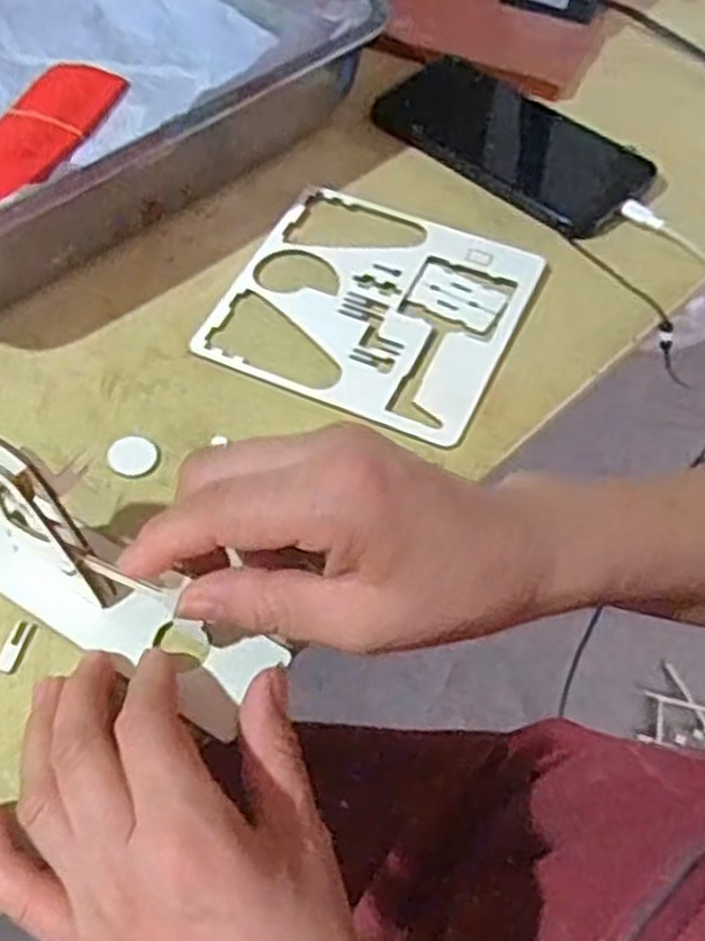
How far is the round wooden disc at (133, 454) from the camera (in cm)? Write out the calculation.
Edges: (105, 457), (160, 457)
Physical size: about 2.5 cm
Size in pixels = 160 - 105 = 55 px
Focal length: about 880 px
Distance from the camera = focal length * physical size / size in pixels = 880 * 2.5 / 55 = 40.0 cm
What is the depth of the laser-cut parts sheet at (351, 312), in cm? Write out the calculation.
Edges: (247, 263), (502, 360)
Physical size: about 14.2 cm
Size in pixels = sqrt((502 - 247)^2 + (360 - 263)^2) = 273 px
Distance from the camera = focal length * physical size / size in pixels = 880 * 14.2 / 273 = 45.8 cm
